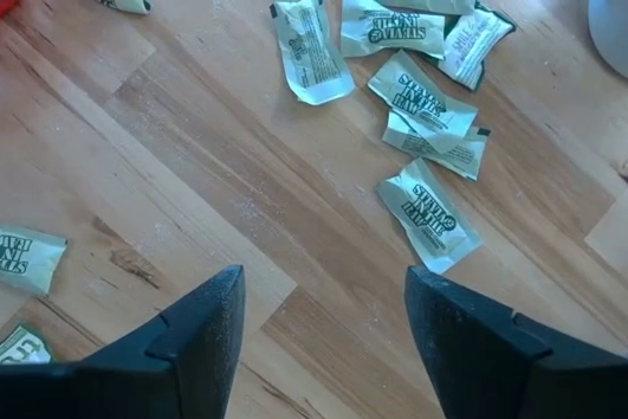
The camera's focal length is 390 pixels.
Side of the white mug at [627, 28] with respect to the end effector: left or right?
right
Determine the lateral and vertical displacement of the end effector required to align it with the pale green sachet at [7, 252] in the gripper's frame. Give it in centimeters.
left 15.7 centimeters, down 3.2 centimeters
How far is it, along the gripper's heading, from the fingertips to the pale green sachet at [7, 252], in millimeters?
80 millimeters
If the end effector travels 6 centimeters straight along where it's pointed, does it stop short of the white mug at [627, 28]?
yep
